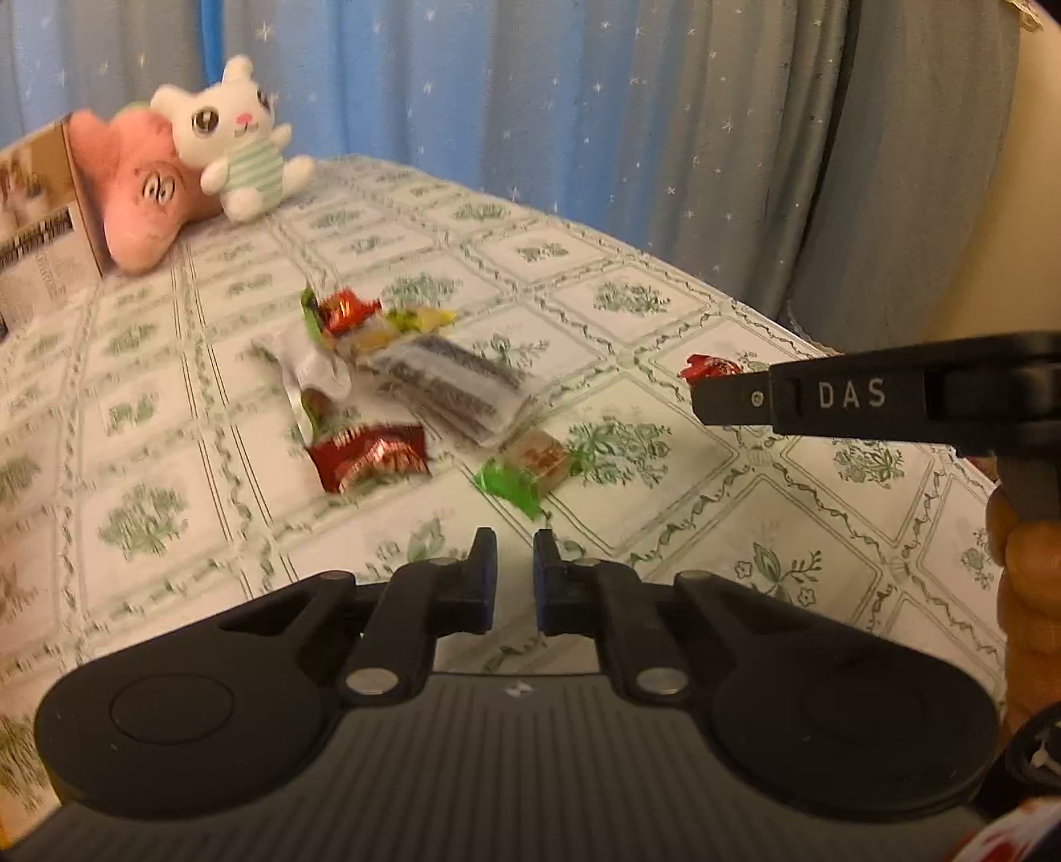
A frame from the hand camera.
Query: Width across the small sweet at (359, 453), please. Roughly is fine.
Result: 2 centimeters or so.
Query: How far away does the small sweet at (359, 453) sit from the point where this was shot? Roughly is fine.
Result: I'd estimate 19 centimeters.
